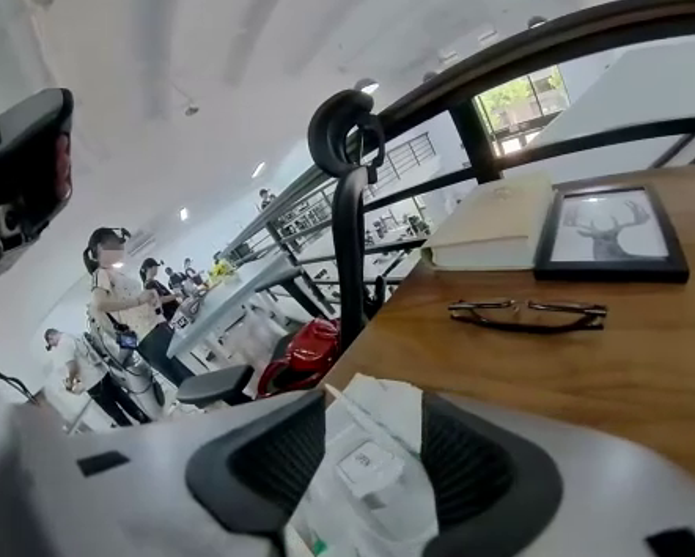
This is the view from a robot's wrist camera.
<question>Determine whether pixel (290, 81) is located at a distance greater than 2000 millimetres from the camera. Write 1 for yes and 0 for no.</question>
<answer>1</answer>
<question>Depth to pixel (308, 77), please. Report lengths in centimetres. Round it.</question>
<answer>The range from the camera to pixel (308, 77) is 410 centimetres.</answer>
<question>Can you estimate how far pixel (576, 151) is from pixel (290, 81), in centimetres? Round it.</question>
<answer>Measured in 3D, the distance from pixel (290, 81) to pixel (576, 151) is 552 centimetres.</answer>
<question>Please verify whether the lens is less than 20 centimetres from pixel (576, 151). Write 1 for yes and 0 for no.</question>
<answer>0</answer>
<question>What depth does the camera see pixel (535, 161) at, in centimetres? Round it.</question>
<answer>The range from the camera to pixel (535, 161) is 38 centimetres.</answer>
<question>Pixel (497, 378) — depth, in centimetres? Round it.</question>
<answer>Pixel (497, 378) is at a depth of 16 centimetres.</answer>
